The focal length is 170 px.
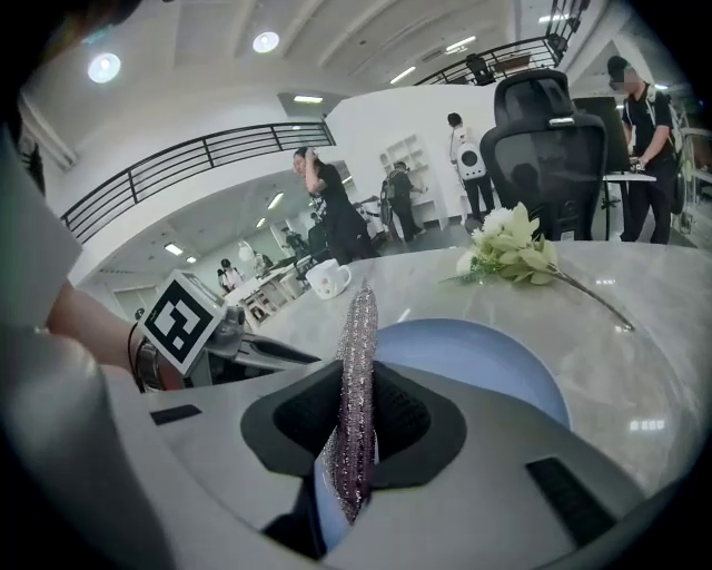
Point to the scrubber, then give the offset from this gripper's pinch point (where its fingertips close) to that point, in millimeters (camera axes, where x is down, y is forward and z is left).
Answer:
(357, 390), offset (11, -19, -7)

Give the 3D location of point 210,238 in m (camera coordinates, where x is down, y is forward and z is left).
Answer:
(-0.922, 3.035, 3.275)

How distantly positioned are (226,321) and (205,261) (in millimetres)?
4371

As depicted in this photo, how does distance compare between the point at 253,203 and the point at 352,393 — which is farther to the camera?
the point at 253,203

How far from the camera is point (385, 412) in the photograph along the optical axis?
0.077m

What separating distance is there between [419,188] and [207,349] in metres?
3.820

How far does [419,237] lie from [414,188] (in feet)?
3.543

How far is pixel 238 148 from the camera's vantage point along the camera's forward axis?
244.5cm

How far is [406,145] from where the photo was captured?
274.5cm

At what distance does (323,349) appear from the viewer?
0.294 meters

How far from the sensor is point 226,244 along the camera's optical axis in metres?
3.244

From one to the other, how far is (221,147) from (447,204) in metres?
4.595

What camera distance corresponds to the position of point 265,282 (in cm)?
137.8

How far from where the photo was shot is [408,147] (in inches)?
108.10

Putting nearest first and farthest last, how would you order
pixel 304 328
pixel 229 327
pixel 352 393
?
pixel 352 393 < pixel 229 327 < pixel 304 328

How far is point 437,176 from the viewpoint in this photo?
2747mm

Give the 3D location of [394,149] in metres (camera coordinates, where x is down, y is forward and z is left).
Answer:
(-2.683, 2.935, -0.770)

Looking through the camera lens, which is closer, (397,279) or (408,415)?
(408,415)

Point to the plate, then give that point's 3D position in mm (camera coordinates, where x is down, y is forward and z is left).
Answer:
(477, 362), at (86, 144, -126)
